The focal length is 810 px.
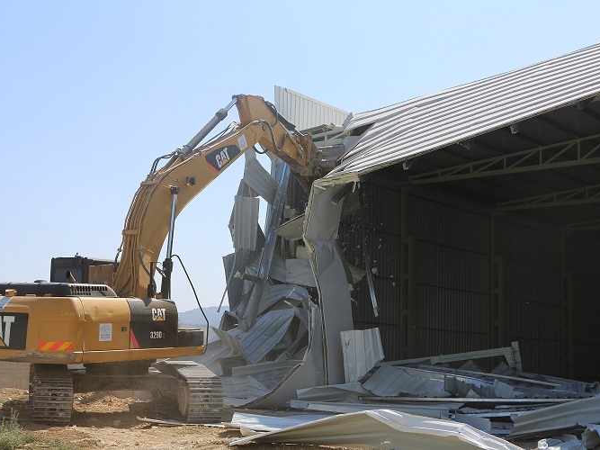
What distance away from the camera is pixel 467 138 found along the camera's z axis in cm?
1410

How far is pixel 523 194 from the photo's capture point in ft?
77.7

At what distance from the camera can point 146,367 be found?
532 inches

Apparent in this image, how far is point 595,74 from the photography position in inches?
554

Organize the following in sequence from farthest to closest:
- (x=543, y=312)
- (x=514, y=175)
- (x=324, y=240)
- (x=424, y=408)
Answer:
1. (x=543, y=312)
2. (x=514, y=175)
3. (x=324, y=240)
4. (x=424, y=408)

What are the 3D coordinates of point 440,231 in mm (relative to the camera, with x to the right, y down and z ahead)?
(3862, 186, 22252)

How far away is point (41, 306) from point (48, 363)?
2.64 ft

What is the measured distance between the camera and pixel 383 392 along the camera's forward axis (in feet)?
51.0

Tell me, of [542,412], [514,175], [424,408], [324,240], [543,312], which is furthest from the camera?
[543,312]

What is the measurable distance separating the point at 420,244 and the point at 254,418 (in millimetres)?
10872

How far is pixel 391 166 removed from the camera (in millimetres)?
20392

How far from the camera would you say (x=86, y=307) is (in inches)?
449

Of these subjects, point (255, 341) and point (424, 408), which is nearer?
point (424, 408)

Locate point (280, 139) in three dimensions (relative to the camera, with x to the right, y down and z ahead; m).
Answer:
(-0.42, -1.79, 16.98)

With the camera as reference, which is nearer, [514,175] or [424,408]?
[424,408]

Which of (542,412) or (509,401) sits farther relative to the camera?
(509,401)

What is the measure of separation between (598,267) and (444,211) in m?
10.7

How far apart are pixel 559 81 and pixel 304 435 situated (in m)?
8.76

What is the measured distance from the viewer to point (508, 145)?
1899 cm

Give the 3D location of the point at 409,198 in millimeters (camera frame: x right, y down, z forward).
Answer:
(2906, -703, 21408)

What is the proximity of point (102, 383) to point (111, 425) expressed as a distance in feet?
3.96

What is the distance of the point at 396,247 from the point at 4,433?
1334 cm

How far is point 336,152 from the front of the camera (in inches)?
725
